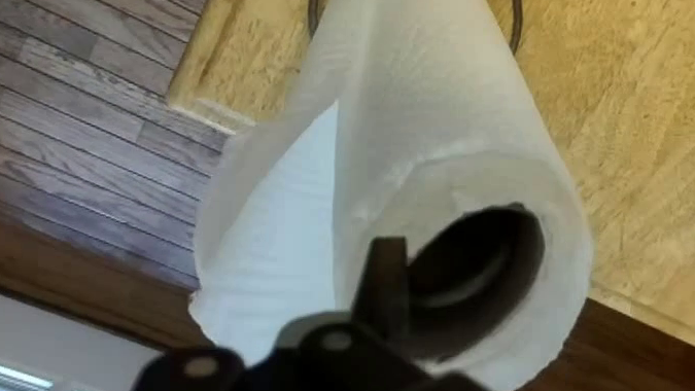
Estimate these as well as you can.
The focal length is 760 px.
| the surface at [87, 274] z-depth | 1.65 m |
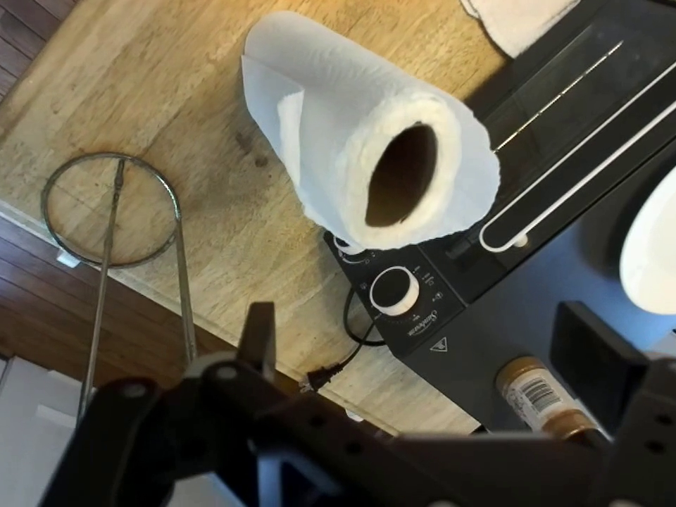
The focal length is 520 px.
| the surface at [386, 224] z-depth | 0.28 m |
